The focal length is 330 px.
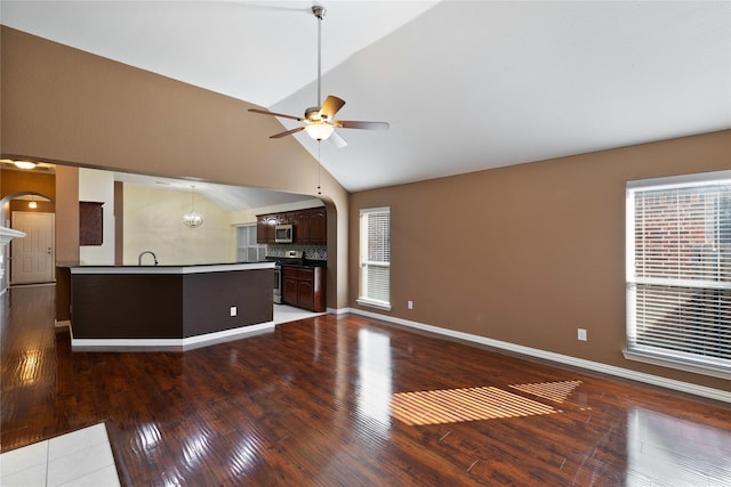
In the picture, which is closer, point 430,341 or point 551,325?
point 551,325

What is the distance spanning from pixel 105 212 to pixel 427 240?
6090 mm

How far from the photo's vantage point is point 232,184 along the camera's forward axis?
4.54 metres

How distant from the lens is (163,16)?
2.81 m

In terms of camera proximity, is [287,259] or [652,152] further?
[287,259]

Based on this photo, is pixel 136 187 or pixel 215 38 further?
pixel 136 187

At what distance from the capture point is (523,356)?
408 cm

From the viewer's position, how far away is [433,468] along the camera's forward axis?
2051 mm

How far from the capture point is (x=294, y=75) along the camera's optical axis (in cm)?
372

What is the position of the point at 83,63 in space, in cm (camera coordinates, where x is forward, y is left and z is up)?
(338, 287, 184)

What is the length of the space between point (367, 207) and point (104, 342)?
435cm

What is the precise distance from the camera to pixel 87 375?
135 inches

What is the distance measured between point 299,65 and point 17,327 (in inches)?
235

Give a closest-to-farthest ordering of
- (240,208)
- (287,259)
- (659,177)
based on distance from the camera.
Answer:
(659,177) → (287,259) → (240,208)

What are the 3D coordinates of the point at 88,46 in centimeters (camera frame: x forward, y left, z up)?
(328, 275, 196)

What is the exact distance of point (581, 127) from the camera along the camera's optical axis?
3318mm

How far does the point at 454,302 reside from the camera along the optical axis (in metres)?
4.89

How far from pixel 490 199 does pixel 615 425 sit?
281 centimetres

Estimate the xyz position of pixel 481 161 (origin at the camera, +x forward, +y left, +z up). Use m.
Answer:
(4.37, -1.53, 1.09)

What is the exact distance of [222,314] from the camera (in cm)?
473

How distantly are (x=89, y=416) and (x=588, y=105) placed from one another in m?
5.03

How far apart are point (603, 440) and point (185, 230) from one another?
10164 mm

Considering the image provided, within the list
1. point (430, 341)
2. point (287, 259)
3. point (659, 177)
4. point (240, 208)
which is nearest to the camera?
point (659, 177)
